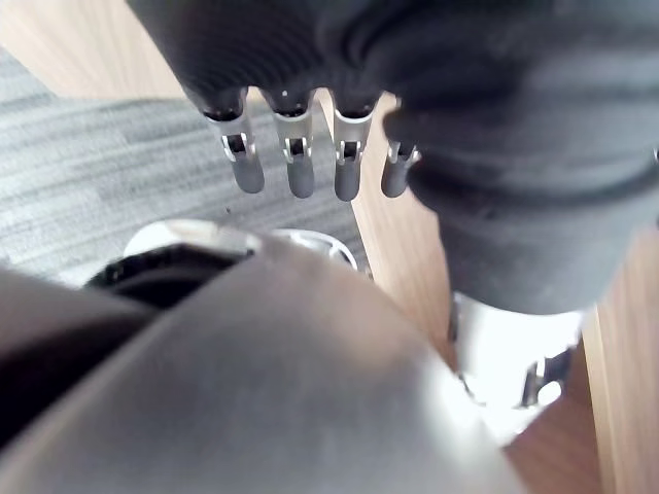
(1) If I'm looking through this camera, how far away is the point at column 207, row 136?
Solution: Approx. 0.585 meters
(2) At what distance from the camera does the point at column 380, row 348 appear?
Solution: Approx. 0.074 meters
(3) Tell me the distance between the point at column 137, row 149 and the point at column 323, row 283.
Solution: Approx. 0.608 meters
(4) how far is it the point at column 380, row 348 to the point at column 314, row 255
Solution: Approx. 0.036 meters
(5) is the point at column 82, row 108 nearer to camera compared to the point at column 314, row 255
Solution: No
(6) What depth does the camera see the point at column 137, row 149 at?
Solution: Approx. 0.548 meters
